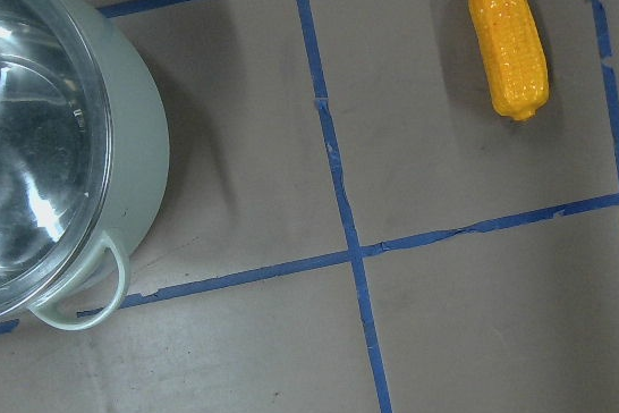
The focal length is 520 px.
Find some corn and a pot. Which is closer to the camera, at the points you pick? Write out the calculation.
Corn: at (506, 43), depth ≈ 39.4 cm
Pot: at (144, 142), depth ≈ 34.0 cm
Compare the depths: 34.0 < 39.4
Closer to the camera: pot
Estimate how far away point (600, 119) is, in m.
0.438
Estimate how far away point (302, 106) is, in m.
0.436
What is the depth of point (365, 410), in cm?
46.9
